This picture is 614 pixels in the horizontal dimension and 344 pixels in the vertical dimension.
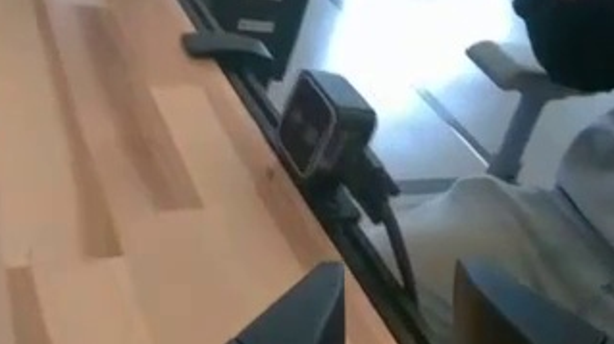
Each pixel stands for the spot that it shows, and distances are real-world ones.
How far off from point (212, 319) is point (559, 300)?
50.8 cm

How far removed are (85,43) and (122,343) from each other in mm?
227

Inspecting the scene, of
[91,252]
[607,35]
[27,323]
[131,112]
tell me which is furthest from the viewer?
[607,35]

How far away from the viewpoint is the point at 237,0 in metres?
0.711

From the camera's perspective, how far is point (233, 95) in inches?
15.39

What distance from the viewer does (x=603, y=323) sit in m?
0.617

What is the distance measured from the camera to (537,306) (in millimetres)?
83

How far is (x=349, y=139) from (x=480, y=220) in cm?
42.9

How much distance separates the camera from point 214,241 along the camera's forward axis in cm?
28.3

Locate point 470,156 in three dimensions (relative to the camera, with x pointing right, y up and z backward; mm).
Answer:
(585, 54, -2187)

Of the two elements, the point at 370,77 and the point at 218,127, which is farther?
the point at 370,77

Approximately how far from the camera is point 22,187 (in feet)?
0.908

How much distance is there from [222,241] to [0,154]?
107 mm

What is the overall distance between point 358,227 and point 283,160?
0.194ft

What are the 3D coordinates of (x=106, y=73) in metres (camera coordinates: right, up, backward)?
(-0.115, 0.057, -0.370)

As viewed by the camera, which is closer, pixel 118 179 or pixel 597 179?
pixel 118 179

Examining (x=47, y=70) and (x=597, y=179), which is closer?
(x=47, y=70)

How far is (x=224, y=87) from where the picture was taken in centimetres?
39.7

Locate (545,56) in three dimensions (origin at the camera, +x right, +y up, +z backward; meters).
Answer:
(0.260, 0.125, -0.660)

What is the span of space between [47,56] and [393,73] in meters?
2.288

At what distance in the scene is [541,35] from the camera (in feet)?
2.087

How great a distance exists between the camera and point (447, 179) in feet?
6.599

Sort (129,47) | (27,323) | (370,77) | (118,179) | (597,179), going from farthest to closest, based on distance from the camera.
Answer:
(370,77), (597,179), (129,47), (118,179), (27,323)
